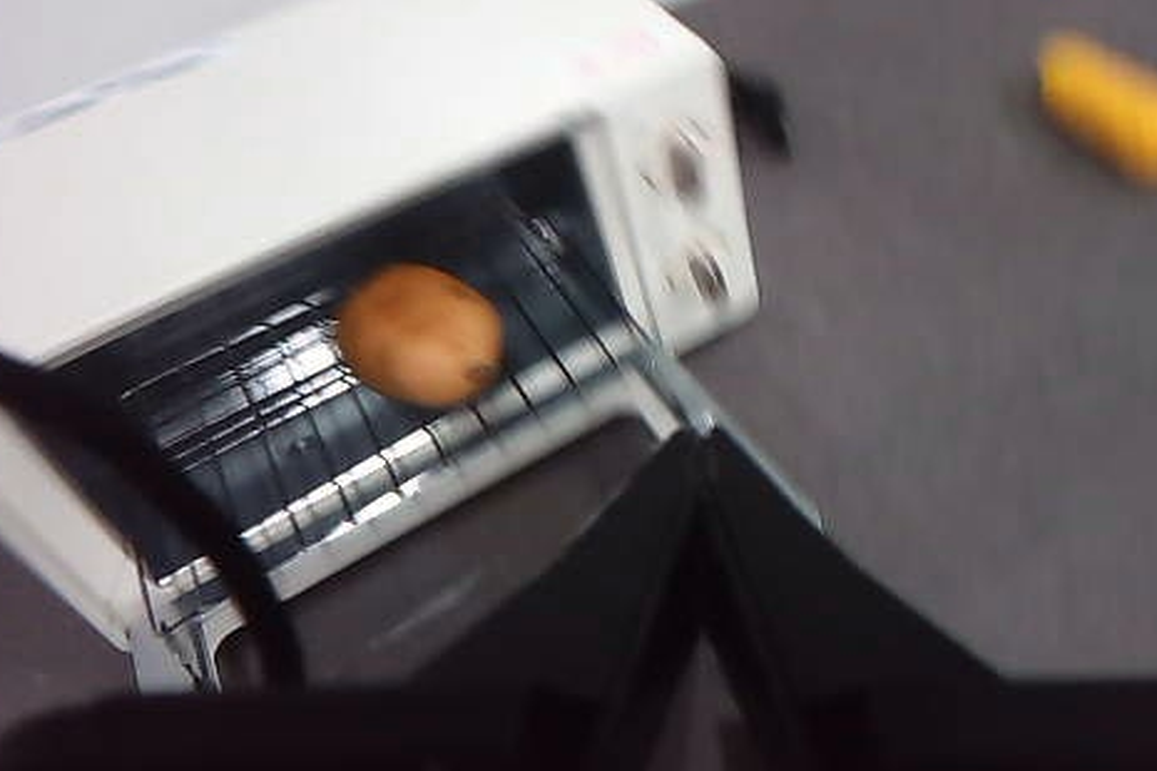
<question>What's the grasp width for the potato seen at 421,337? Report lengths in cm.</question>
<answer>Approx. 8cm</answer>
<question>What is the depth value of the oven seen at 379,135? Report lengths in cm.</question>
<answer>Approx. 51cm</answer>
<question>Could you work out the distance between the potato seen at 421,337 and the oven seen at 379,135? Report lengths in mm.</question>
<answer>Approx. 94mm</answer>
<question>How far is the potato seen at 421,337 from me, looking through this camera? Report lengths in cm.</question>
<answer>Approx. 52cm</answer>
